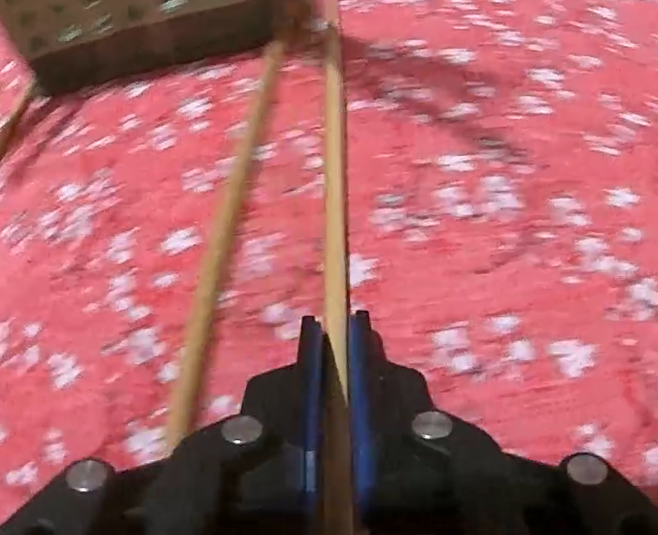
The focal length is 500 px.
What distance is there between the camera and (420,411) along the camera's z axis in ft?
0.293

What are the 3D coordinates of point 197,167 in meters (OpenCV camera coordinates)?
(-0.048, -0.036, 0.175)

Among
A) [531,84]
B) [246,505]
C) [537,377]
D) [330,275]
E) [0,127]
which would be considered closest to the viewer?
[246,505]

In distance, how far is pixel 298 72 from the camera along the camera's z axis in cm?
19.7

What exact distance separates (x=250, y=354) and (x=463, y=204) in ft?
0.256

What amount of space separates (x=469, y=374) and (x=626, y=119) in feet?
0.392

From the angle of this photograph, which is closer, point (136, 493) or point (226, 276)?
point (136, 493)

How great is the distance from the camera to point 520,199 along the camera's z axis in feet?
0.490

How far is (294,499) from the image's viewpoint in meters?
0.072

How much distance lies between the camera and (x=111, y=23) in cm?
19.2

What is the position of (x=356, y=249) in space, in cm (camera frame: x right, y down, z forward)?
(0.8, -0.5, 14.8)

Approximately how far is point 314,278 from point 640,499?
0.104 m

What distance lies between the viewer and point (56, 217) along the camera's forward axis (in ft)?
0.561

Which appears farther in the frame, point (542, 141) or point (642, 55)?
point (642, 55)

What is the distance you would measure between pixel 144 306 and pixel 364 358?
0.252 ft

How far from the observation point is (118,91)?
0.210m

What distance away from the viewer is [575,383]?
117mm

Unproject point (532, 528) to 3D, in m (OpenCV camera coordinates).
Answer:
(0.033, 0.044, 0.070)

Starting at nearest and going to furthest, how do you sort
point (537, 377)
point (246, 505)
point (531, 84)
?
1. point (246, 505)
2. point (537, 377)
3. point (531, 84)

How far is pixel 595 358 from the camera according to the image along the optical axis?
119 mm

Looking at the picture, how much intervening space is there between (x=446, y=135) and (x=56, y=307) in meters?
0.146

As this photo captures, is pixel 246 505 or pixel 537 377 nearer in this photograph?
pixel 246 505

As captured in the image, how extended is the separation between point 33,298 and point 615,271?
188 mm
